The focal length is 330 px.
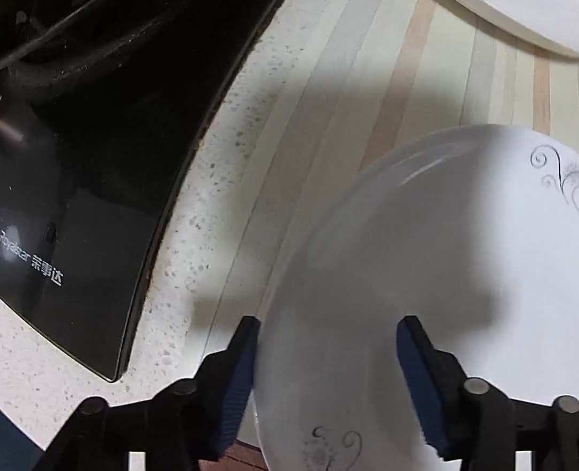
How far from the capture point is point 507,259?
121 millimetres

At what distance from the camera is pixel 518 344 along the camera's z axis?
119mm

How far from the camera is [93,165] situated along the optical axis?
155 millimetres

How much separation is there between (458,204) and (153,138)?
0.479ft

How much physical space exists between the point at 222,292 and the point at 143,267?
41 mm

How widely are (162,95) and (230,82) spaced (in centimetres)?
3.7

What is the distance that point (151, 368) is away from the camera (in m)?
0.15

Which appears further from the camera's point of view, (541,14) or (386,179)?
(541,14)

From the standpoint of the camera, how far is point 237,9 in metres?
0.16

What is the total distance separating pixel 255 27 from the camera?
158mm

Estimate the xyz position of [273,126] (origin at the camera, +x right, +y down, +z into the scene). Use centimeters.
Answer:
(-0.9, -5.4, 15.7)

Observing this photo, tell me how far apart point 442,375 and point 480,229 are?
7.1 cm

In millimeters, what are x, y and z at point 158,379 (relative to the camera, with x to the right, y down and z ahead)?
(-68, 73, 147)

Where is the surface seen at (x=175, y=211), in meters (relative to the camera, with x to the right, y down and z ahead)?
(-0.057, -0.012, 0.155)

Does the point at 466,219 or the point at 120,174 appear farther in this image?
the point at 120,174

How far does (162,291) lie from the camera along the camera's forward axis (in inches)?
5.98

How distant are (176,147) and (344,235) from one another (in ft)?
0.31

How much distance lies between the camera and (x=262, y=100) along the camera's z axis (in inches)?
6.25

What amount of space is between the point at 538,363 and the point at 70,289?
9.46 inches

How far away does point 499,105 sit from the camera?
0.501 ft

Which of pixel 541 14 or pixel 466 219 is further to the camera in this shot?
pixel 541 14
